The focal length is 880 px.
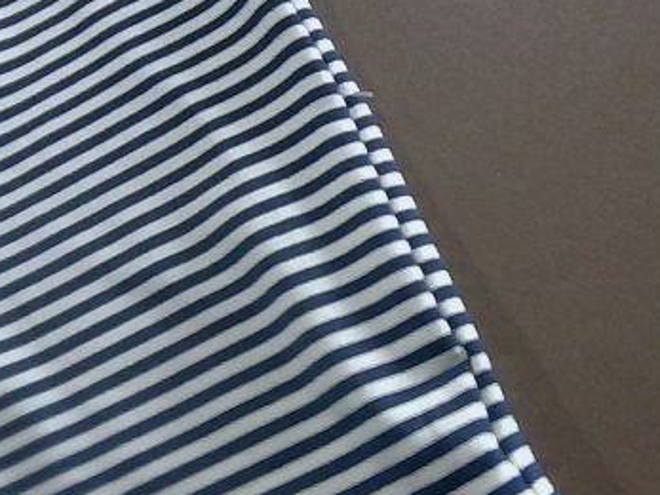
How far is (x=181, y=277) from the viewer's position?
211mm

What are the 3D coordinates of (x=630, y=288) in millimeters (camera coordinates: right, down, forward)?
(60, 8, 171)

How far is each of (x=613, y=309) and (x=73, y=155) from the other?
0.466ft

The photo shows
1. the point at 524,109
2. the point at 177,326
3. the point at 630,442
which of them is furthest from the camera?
the point at 177,326

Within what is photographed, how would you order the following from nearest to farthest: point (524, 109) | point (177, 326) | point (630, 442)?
point (630, 442)
point (524, 109)
point (177, 326)

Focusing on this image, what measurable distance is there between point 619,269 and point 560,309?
1.4 centimetres

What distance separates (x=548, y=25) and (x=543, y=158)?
3.1 cm

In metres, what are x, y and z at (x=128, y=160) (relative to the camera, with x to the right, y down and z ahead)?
(-0.050, -0.022, 0.226)

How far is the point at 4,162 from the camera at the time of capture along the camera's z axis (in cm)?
24.3

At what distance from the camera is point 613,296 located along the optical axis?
172mm

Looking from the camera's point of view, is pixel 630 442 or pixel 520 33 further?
pixel 520 33

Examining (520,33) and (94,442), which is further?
(94,442)

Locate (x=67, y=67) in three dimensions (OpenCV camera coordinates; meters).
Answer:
(-0.069, -0.048, 0.241)

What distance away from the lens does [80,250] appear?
228 millimetres

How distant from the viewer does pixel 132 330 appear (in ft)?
0.705

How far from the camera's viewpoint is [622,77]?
7.09 inches

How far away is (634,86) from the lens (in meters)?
0.179

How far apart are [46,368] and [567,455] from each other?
0.409 ft

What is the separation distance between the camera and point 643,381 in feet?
0.548

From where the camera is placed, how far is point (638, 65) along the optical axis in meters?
0.179

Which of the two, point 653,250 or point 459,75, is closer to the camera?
point 653,250

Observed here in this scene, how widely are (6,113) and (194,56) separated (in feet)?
0.191

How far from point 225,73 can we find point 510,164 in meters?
0.076
